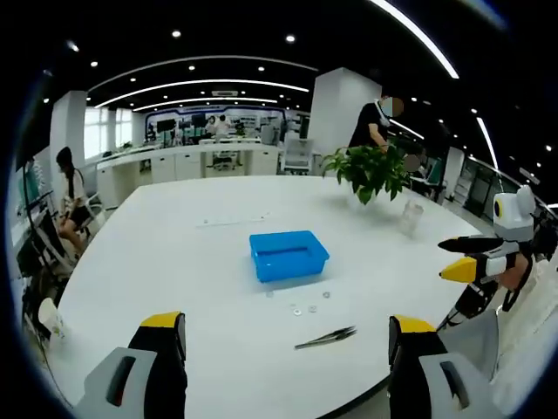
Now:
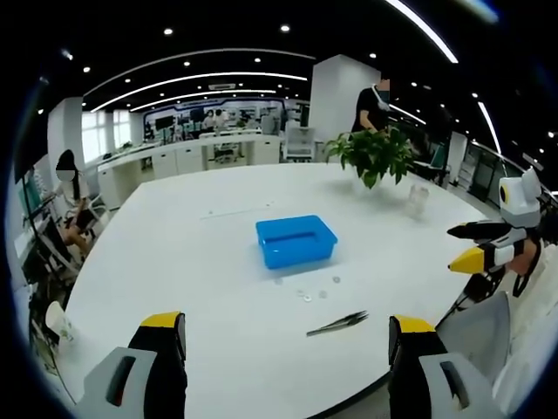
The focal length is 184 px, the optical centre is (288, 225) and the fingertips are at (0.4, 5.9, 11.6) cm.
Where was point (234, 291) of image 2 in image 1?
[226, 301]
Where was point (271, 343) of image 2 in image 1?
[262, 354]
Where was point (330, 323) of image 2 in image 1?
[318, 337]
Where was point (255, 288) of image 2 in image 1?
[247, 300]
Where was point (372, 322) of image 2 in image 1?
[361, 336]
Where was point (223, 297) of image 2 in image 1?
[216, 307]
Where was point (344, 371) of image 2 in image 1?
[333, 383]
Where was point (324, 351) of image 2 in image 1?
[313, 364]
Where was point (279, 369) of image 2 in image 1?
[269, 380]
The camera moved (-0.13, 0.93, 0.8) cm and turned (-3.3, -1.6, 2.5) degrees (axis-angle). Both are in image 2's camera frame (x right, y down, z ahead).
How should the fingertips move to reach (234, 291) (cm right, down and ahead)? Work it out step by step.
In image 1: (226, 301)
Lens distortion: small
With the camera's turn undone = (226, 301) rotated by (3.3, 1.6, -2.5) degrees = (236, 291)
Disparity in x = 236 - 234 = 2 px, too small to triangulate
Depth by eye ≈ 33.6 cm
Right of the camera ≈ -10.8 cm
Down from the camera ≈ 13.0 cm
Offset = (right, down, depth) - fingertips = (-10.8, 13.0, 33.6) - (0.4, 5.9, 11.6) = (-11.2, 7.1, 22.0) cm
Between the fingers? no
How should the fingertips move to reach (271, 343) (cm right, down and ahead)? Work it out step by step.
In image 1: (262, 354)
Lens distortion: too large to triangulate
Depth by eye ≈ 25.2 cm
Right of the camera ≈ -2.8 cm
Down from the camera ≈ 19.0 cm
Offset = (right, down, depth) - fingertips = (-2.8, 19.0, 25.2) - (0.4, 5.9, 11.6) = (-3.2, 13.1, 13.6) cm
Between the fingers? no
